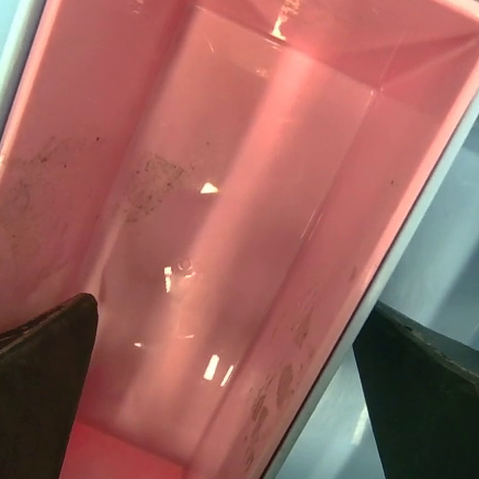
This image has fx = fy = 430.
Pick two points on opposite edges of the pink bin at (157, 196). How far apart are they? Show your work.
True span ≈ 8.8 cm
Edges: (8, 122), (370, 304)
Apparent span = √((370 - 8)² + (304 - 122)²) = 405 px
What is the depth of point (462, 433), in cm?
7.8
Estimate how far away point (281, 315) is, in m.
0.14
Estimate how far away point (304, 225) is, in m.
0.15
